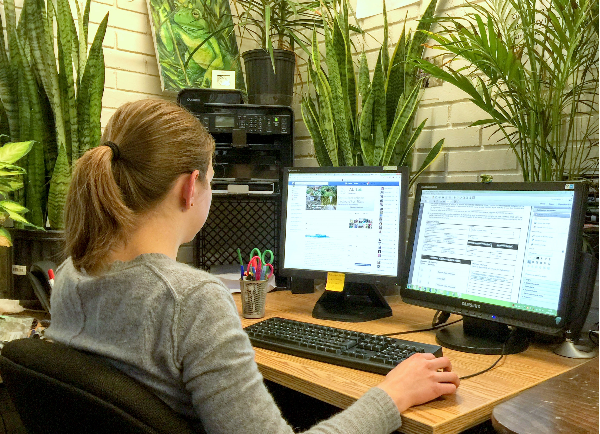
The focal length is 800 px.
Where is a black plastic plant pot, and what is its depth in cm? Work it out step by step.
Position in the image: (32, 254)
Endpoints: (12, 297), (46, 230)
Apparent span = √((46 - 12)² + (297 - 230)²) = 75 px
True span ≈ 19.2 cm
Depth = focal length × true span / apparent span = 800 × 19.2 / 75 = 204.8 cm
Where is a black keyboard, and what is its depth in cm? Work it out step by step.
Position in the image: (335, 344)
Endpoints: (245, 329), (440, 356)
Apparent span = √((440 - 245)² + (356 - 329)²) = 197 px
True span ≈ 40.3 cm
Depth = focal length × true span / apparent span = 800 × 40.3 / 197 = 163.7 cm
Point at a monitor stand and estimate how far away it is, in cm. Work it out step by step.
Position in the image: (481, 338)
Endpoints: (435, 334), (528, 343)
Apparent span = √((528 - 435)² + (343 - 334)²) = 93 px
True span ≈ 20.0 cm
Depth = focal length × true span / apparent span = 800 × 20.0 / 93 = 172.0 cm
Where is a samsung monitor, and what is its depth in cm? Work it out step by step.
Position in the image: (494, 258)
Endpoints: (411, 303), (582, 211)
Apparent span = √((582 - 411)² + (303 - 211)²) = 194 px
True span ≈ 41.2 cm
Depth = focal length × true span / apparent span = 800 × 41.2 / 194 = 169.9 cm
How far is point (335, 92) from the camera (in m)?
2.146
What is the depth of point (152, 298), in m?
1.272
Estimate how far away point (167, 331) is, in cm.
125.7
